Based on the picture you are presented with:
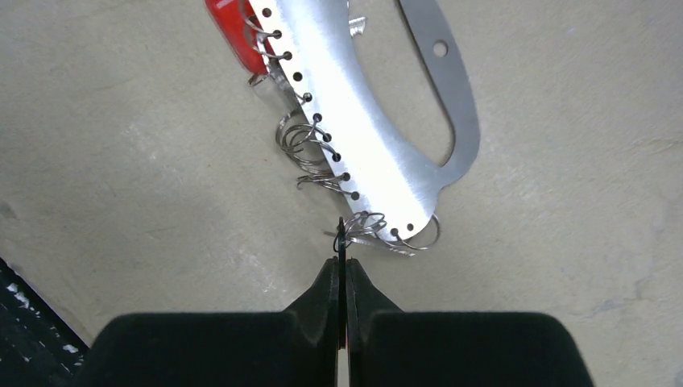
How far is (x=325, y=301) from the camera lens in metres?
0.09

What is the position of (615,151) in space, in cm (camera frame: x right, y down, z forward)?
(14.4, -2.5, 18.6)

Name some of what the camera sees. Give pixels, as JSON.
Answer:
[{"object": "keyring", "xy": [362, 137]}]

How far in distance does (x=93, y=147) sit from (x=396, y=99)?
15.0 centimetres

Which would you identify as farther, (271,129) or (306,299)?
(271,129)

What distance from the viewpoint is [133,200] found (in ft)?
0.56

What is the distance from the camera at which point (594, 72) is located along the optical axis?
0.18 m

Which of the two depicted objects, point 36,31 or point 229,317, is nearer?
point 229,317

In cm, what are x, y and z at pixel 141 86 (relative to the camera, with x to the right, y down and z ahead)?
(-9.9, -5.3, 16.6)

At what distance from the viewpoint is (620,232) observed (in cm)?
19.2

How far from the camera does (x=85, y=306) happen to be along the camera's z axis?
0.581 feet

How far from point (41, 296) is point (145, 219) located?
66 millimetres

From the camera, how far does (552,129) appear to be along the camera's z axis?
182 millimetres

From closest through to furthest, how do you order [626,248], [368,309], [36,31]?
[368,309] → [36,31] → [626,248]

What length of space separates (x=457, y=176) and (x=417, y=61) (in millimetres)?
62

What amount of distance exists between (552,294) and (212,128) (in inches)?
7.94

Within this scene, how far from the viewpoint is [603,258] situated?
0.633 feet

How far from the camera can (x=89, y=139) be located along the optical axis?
0.17 m
